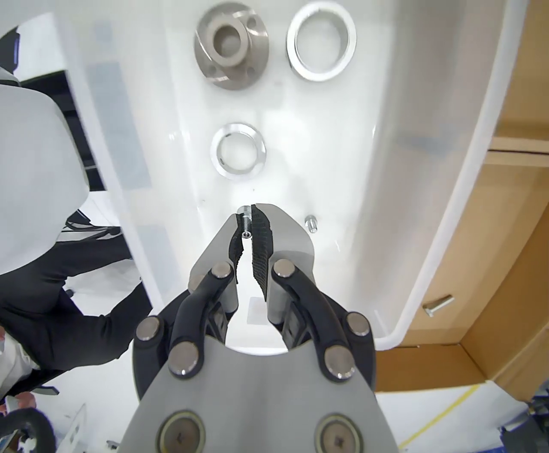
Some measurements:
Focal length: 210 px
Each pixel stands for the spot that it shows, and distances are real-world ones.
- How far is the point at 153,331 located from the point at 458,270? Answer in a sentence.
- The direct distance between the point at 153,331 and the point at 458,270 works out to 0.332 m.
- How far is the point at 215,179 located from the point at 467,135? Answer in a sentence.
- The direct distance between the point at 215,179 and the point at 467,135 works out to 0.189 m.
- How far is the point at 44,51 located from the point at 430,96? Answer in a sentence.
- The direct distance between the point at 44,51 and the point at 430,96 works out to 0.772 m.
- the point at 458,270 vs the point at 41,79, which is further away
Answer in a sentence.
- Of the pair the point at 458,270 and the point at 41,79, the one farther out is the point at 41,79.
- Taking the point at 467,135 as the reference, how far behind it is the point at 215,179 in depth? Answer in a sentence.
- The additional distance from the camera to the point at 215,179, beyond the point at 467,135, is 0.116 m.
